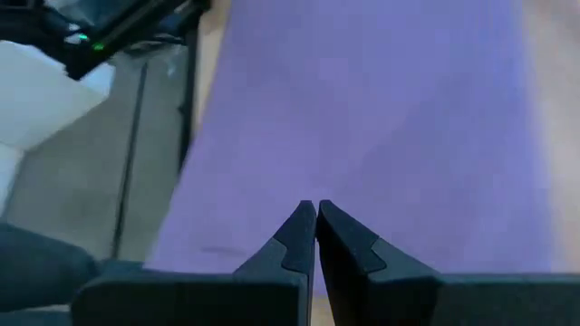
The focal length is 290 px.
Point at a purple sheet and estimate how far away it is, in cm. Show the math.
Position in the image: (369, 113)
Edge pixels: (198, 136), (532, 136)
Apparent size = 532 - 198 = 334 px
True size ≈ 23.7 cm
Distance = focal length × true size / apparent size = 290 × 23.7 / 334 = 20.6 cm
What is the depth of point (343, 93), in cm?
20.6
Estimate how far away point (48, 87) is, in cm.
203.3
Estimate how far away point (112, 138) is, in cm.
191.7
